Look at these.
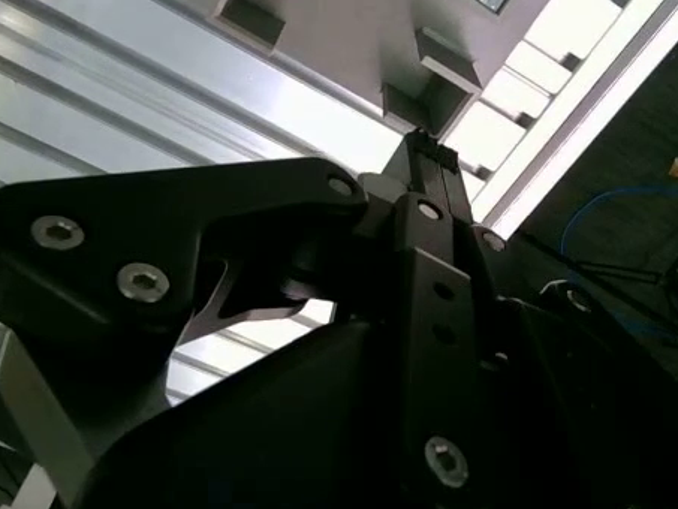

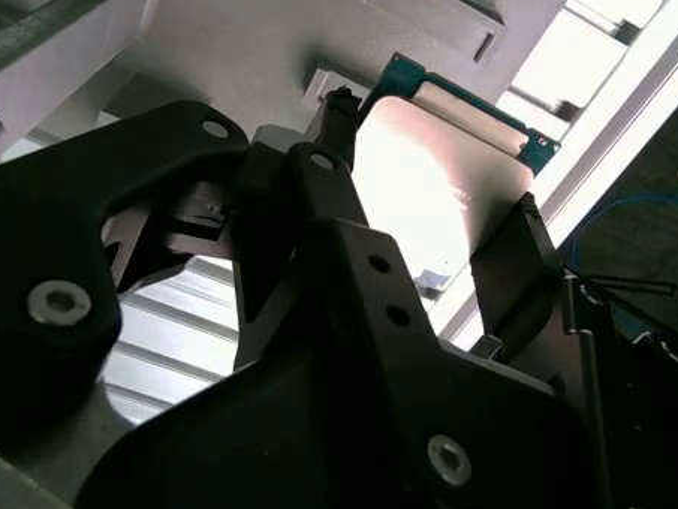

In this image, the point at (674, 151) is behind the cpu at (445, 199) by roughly 39.0 inches.
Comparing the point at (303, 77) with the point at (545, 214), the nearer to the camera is the point at (303, 77).
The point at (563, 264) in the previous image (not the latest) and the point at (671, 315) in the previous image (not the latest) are 10.0 inches apart.
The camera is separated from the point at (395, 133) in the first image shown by 13.3 inches.
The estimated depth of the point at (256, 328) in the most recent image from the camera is 4.3 inches.
